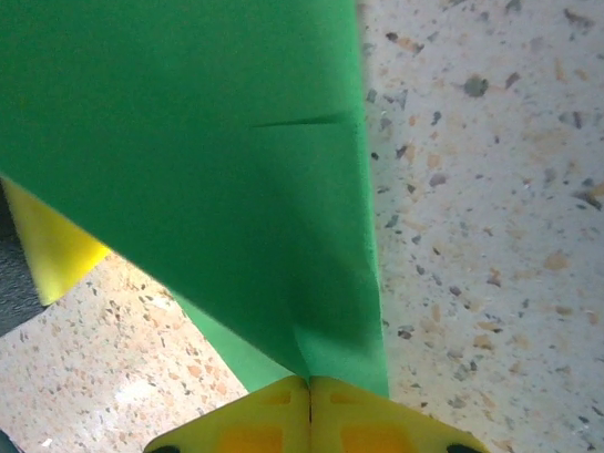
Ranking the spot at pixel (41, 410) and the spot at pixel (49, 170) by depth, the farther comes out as the spot at pixel (41, 410).
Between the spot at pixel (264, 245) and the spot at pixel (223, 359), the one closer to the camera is the spot at pixel (264, 245).
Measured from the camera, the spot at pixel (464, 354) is 0.079 metres away.
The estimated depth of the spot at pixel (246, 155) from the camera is 0.092 metres.
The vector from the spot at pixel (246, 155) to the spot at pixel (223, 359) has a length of 0.056 metres.
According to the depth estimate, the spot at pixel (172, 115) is 0.088 metres from the camera.
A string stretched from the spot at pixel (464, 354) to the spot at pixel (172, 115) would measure 0.073 metres.
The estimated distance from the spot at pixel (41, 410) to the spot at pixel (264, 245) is 0.161 metres.
